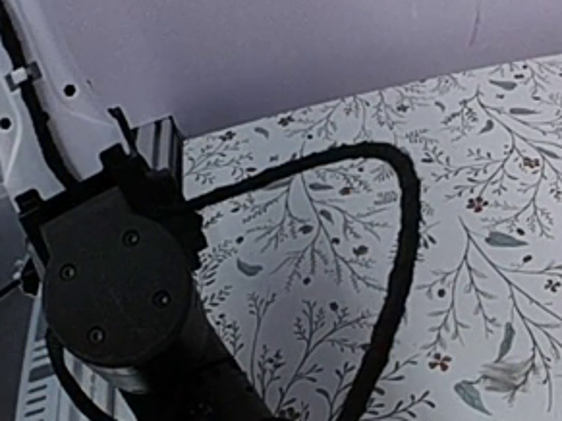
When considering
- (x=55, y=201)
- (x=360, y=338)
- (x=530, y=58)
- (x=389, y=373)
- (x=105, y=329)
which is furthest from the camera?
(x=530, y=58)

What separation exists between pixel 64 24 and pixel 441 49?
43.7 cm

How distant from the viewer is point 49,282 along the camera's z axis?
23.5 centimetres

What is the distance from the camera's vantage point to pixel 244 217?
58.1cm

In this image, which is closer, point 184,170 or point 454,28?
point 184,170

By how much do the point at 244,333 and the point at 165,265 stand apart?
244 mm

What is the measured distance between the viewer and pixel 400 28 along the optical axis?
743 mm

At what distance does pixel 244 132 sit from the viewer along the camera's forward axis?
702 millimetres

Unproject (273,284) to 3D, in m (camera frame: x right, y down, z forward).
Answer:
(-0.006, 0.057, 0.505)

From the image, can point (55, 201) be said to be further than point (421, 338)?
No

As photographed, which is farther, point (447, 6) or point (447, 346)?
point (447, 6)

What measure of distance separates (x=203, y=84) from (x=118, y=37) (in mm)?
114

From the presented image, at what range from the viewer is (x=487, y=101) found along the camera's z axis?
650mm

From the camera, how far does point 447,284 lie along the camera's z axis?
1.510 ft

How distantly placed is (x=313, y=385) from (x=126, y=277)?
219 millimetres

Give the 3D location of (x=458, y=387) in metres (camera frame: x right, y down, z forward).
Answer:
(0.110, 0.110, 0.388)

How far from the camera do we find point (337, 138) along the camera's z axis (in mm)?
650

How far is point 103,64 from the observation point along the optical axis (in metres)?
0.730

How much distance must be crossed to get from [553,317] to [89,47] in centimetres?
56.4

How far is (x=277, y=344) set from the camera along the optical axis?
0.454 meters

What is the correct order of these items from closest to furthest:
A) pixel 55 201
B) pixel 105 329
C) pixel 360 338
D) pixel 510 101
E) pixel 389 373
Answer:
pixel 105 329
pixel 55 201
pixel 389 373
pixel 360 338
pixel 510 101

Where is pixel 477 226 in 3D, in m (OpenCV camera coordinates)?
(0.154, 0.012, 0.502)

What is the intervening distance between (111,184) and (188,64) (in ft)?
1.505
